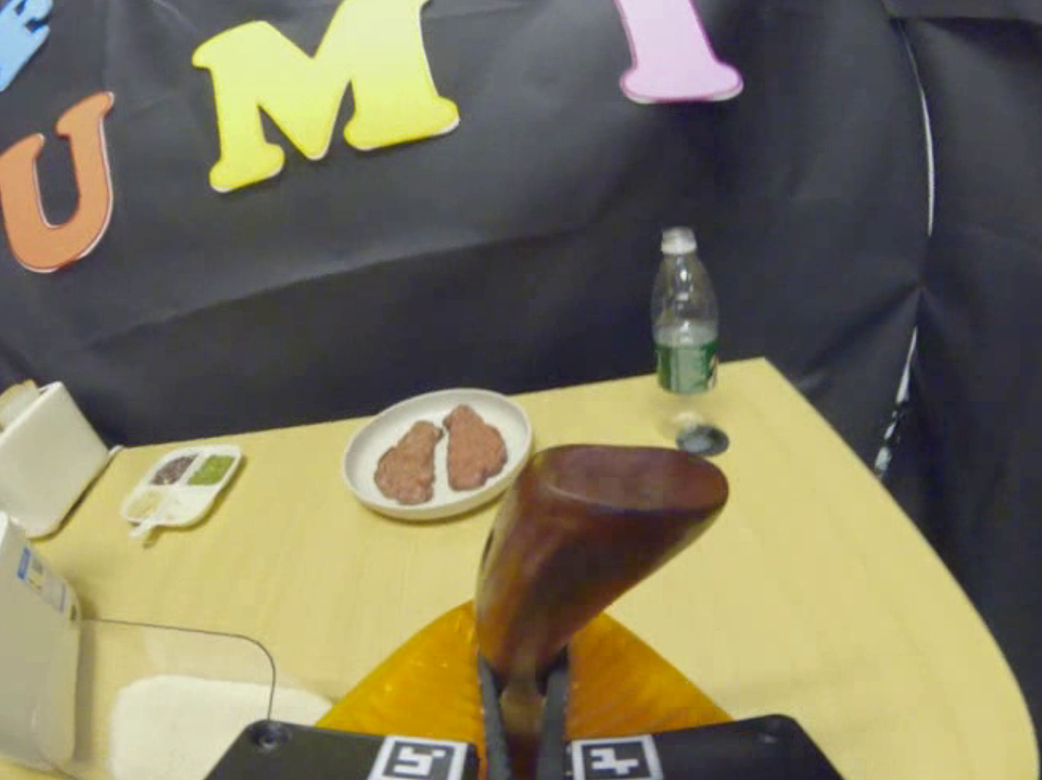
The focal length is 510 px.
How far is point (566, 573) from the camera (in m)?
0.080
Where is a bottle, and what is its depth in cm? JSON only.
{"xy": [682, 295], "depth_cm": 42.2}
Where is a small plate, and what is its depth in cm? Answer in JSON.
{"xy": [427, 406], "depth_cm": 60.8}
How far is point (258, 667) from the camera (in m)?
0.315
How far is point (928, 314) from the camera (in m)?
0.659
